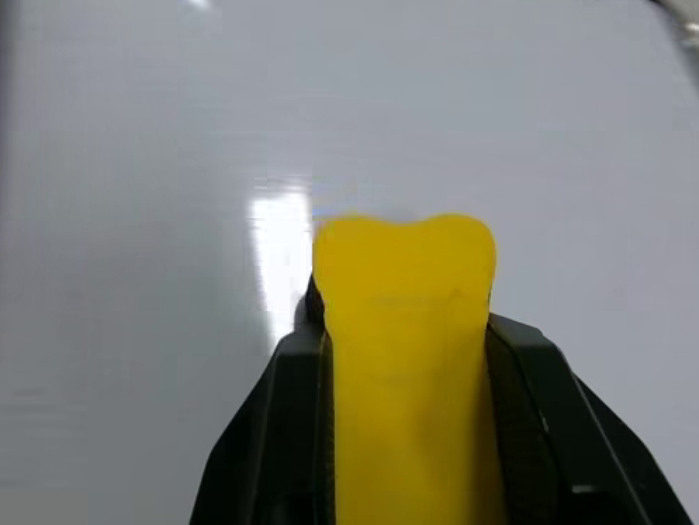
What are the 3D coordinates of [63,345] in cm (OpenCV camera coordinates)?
(-5.3, 1.6, 10.2)

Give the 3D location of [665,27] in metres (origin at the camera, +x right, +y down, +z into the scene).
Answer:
(0.097, -0.072, 0.172)

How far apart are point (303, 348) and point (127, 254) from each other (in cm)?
5.0

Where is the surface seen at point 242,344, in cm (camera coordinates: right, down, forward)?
(-2.1, 1.6, 11.1)

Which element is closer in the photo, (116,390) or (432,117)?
(116,390)

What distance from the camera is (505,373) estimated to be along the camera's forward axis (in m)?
0.081

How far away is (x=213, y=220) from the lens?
0.395 feet

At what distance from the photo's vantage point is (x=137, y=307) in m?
0.109

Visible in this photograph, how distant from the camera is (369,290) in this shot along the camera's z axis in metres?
0.095

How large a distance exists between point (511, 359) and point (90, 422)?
7.4 cm

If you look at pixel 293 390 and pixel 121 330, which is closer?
pixel 293 390

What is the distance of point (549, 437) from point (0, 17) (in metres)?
0.143

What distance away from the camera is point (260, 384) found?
77 millimetres

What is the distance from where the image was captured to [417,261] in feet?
0.324

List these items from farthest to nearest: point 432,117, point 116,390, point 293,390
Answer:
point 432,117
point 116,390
point 293,390

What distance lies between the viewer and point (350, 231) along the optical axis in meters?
0.101

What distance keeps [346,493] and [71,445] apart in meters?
0.052

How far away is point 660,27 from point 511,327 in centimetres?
13.5

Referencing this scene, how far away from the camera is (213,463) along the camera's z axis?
0.211 feet

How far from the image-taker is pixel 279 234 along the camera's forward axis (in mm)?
122

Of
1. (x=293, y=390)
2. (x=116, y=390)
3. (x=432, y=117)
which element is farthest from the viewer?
(x=432, y=117)

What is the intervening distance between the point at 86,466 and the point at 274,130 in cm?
8.2

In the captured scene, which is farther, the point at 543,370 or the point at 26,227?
the point at 26,227
